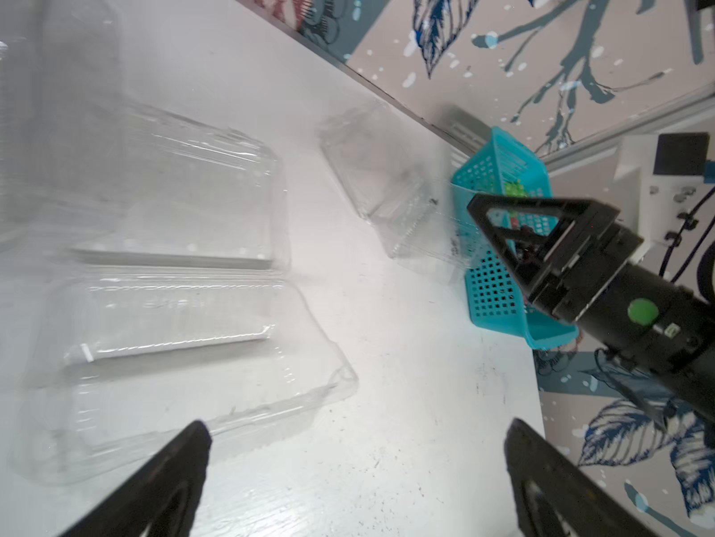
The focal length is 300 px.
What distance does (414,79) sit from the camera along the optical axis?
0.52 m

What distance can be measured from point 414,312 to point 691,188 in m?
0.31

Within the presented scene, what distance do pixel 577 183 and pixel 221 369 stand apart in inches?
32.77

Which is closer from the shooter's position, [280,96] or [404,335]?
[280,96]

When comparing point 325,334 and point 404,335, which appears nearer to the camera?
point 325,334

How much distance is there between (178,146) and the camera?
0.902 feet

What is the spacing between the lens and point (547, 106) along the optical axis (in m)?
0.60

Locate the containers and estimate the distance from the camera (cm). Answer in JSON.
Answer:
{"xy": [169, 326], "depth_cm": 24.7}

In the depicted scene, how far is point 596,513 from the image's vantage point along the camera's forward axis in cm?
6.3

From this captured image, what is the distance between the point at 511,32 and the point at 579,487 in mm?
574

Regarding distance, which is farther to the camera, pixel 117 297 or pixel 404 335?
pixel 404 335

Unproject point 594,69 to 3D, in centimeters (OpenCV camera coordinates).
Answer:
(41.2, -32.3, 51.9)

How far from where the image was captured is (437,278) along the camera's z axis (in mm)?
506

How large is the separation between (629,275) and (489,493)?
442 millimetres

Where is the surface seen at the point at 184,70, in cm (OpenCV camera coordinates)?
(-17.0, -18.2, 29.1)

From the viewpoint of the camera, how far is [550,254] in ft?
0.62

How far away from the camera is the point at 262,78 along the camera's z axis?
349 mm

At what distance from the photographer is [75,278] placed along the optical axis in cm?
21.5
